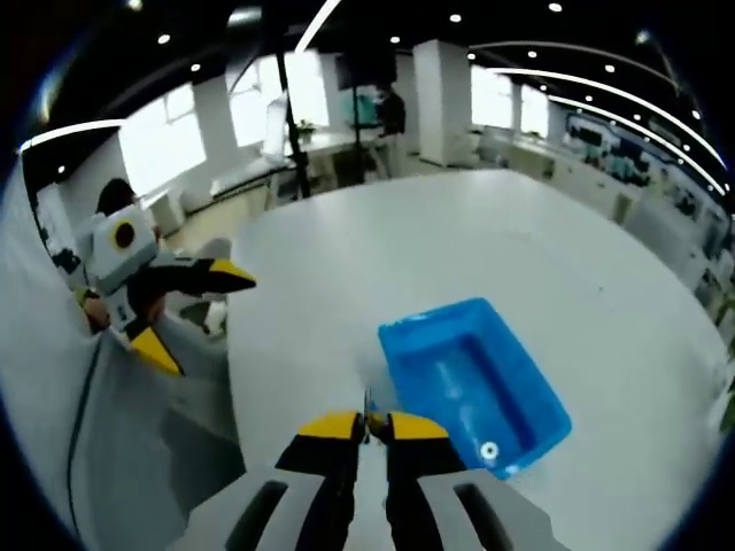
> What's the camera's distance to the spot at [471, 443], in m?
Its depth is about 0.18m.
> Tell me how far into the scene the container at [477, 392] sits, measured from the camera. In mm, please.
It's roughly 217mm from the lens.
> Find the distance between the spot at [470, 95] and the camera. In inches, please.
The spot at [470, 95] sits about 108in away.
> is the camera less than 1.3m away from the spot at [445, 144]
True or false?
False
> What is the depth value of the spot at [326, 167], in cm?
It's roughly 242cm from the lens.
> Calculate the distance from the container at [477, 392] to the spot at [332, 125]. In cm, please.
Roughly 437cm.
